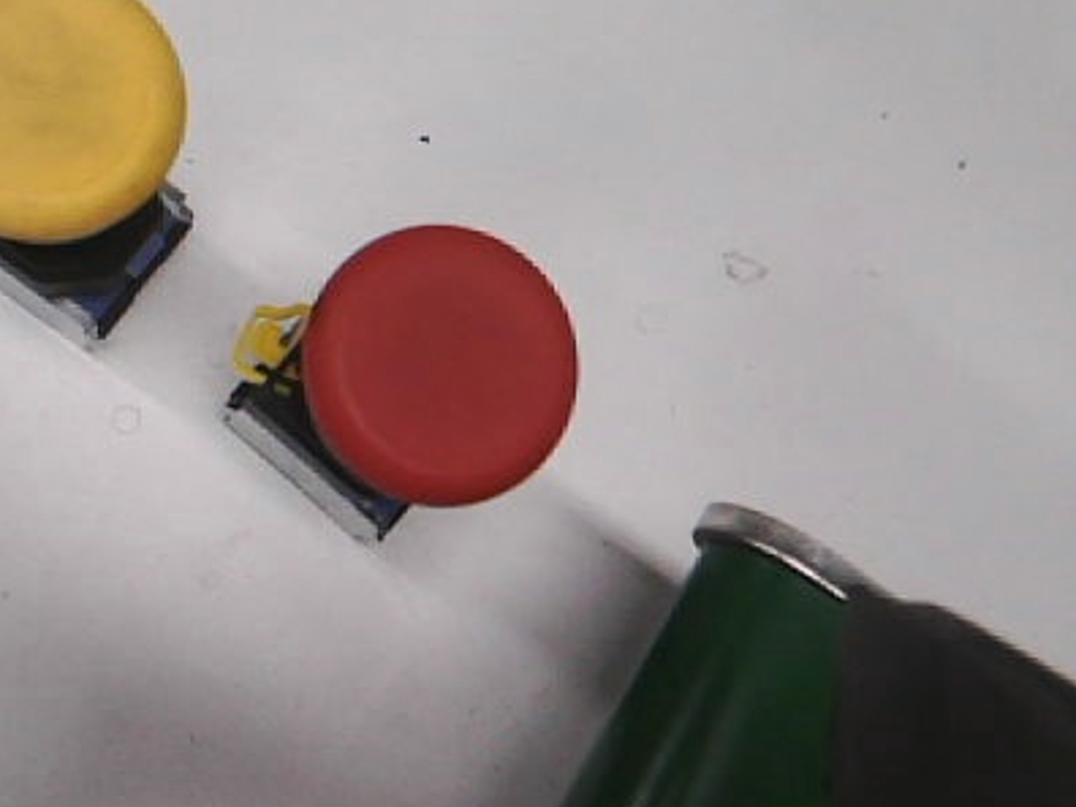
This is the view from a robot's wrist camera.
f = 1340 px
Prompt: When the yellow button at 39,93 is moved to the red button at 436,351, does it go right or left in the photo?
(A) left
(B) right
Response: B

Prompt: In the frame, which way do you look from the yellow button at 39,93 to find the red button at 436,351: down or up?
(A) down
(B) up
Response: A

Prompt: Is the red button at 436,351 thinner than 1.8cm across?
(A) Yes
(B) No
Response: B

